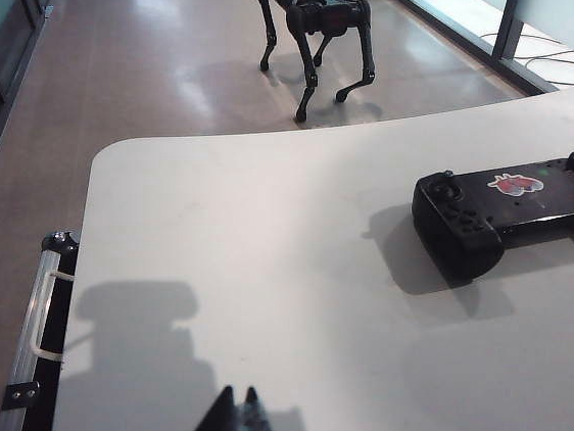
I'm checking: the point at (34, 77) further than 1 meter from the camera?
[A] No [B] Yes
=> [B]
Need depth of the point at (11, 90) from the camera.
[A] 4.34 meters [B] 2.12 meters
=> [B]
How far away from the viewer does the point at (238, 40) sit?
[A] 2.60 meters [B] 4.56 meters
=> [A]
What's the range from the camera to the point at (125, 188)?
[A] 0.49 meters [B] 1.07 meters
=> [A]
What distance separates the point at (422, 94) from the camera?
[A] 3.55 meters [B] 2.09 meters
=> [B]
